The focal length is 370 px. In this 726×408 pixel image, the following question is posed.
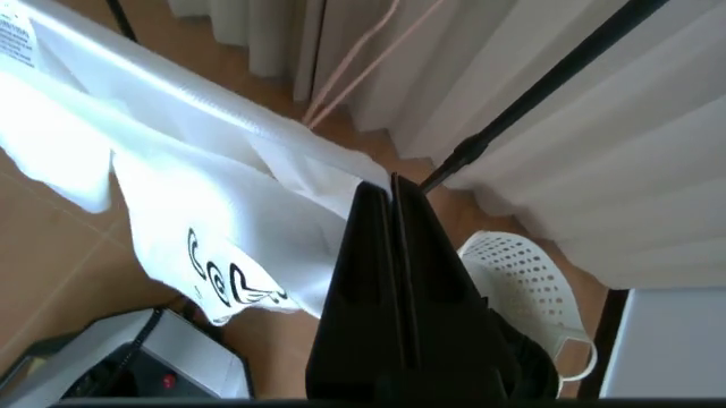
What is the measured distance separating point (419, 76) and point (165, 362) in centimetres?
100.1

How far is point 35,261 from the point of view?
107.2 centimetres

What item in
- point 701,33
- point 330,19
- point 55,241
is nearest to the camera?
point 701,33

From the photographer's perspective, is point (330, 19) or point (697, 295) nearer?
point (330, 19)

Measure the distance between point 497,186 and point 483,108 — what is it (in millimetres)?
327

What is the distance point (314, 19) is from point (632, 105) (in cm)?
77.7

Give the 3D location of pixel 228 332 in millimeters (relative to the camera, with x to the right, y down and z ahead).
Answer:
(-413, 391, 1138)

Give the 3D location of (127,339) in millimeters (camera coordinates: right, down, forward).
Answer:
(-548, 312, 855)

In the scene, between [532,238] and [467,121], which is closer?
[467,121]

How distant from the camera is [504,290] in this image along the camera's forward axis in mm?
1292

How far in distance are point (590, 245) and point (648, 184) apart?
0.42 meters

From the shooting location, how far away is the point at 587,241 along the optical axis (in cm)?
128.2

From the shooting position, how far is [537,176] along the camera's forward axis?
1.11 metres

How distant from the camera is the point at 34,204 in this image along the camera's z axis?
1110 millimetres

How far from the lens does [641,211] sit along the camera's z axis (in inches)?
39.97

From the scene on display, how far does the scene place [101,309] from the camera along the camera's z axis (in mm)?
1078

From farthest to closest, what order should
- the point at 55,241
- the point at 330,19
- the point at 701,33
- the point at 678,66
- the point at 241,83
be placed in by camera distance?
the point at 241,83, the point at 55,241, the point at 330,19, the point at 678,66, the point at 701,33

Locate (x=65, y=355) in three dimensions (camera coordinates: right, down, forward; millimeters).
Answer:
(-673, 338, 829)

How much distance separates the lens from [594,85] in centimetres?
74.8

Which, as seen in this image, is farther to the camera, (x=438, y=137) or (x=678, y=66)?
(x=438, y=137)

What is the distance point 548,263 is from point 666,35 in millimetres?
665

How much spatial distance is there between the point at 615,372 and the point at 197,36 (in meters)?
1.90

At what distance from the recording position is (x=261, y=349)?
114.7 cm
